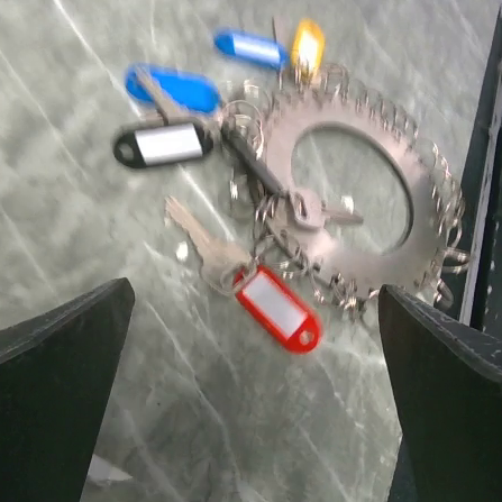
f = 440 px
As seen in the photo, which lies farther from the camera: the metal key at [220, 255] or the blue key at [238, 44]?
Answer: The blue key sits farther back.
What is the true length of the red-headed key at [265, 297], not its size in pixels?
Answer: 4.3 centimeters end to end.
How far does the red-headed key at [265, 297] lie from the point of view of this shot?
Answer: About 20.2 centimeters.
